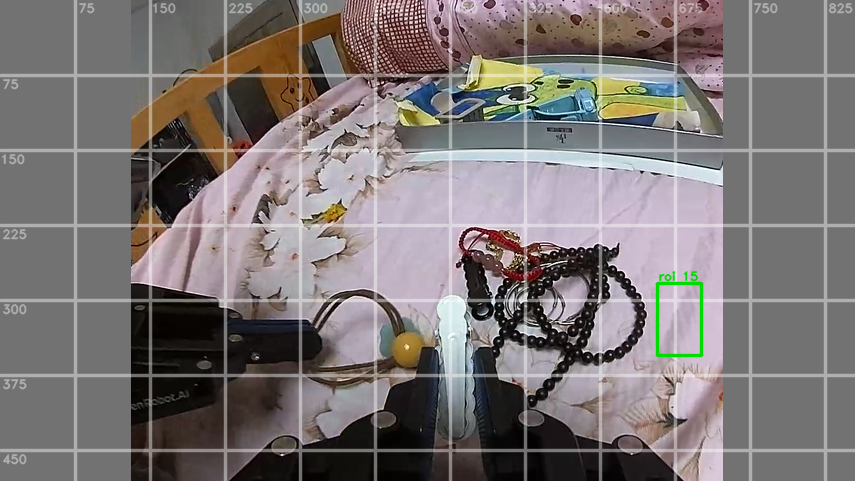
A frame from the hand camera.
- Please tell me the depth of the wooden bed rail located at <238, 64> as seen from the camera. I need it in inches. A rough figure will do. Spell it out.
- Nineteen inches
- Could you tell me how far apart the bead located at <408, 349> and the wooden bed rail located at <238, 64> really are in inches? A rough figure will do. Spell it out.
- Twenty-four inches
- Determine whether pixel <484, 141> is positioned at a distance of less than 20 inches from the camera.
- Yes
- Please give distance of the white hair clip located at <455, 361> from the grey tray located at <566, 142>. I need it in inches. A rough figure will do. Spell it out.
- Nine inches
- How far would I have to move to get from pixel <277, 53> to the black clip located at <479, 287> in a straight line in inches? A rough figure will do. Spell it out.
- Twenty-six inches
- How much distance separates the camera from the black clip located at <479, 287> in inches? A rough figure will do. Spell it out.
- Eight inches
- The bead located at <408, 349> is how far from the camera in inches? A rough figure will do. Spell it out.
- Six inches
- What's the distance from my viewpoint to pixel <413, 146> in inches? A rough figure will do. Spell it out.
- Fourteen inches
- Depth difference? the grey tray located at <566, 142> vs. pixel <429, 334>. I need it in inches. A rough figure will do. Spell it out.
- Four inches
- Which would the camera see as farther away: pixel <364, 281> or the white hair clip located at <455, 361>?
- Pixel <364, 281>
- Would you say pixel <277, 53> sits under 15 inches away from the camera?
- No
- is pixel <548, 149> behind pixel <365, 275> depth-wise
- Yes
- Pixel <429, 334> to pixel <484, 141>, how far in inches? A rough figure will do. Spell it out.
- Eight inches
